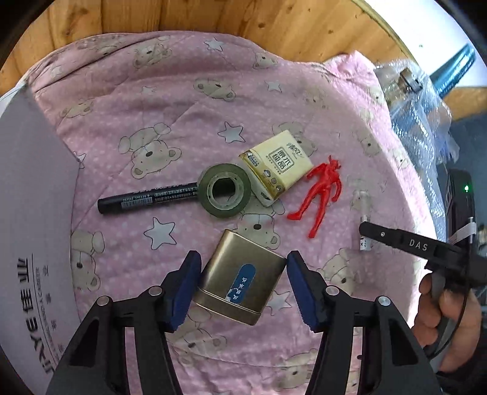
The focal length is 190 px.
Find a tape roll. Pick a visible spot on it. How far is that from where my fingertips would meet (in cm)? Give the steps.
Where the fingertips would meet: pixel (243, 254), depth ≈ 13.1 cm
Tape roll: pixel (220, 209), depth ≈ 16.3 cm
Forward = object depth − fingertip depth = 16.3 − 13.1 = 3.2 cm
Right of the fingertips ≈ -1.9 cm
Down from the fingertips ≈ -3.2 cm
Straight-line distance = √(forward² + right² + down²) = √(3.2² + (-1.9)² + (-3.2)²) = 4.9 cm
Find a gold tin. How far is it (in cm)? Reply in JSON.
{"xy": [240, 276], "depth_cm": 10.9}
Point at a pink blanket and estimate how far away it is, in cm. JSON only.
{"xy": [148, 110], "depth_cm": 16.9}
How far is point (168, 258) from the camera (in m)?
0.146
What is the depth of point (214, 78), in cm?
21.0
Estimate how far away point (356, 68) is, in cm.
27.1
